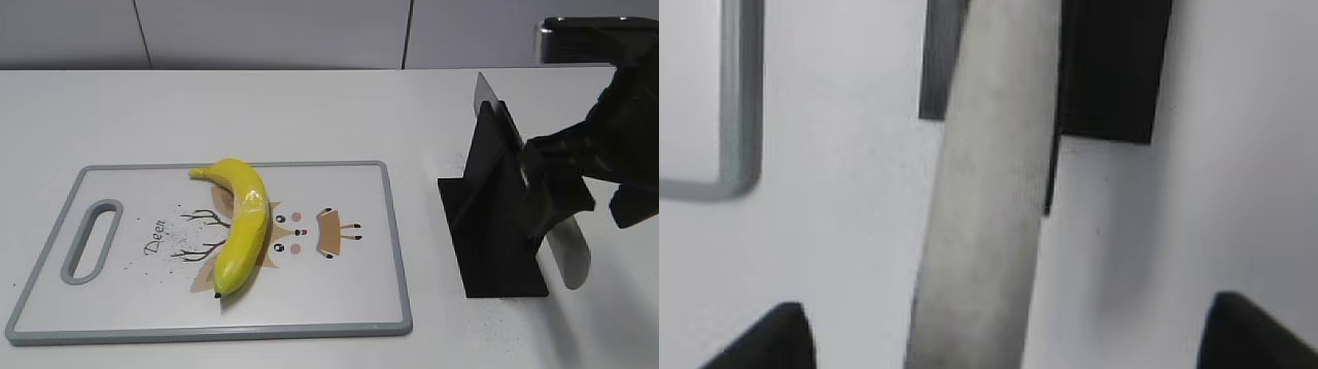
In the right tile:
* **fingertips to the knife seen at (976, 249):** 2.4 cm
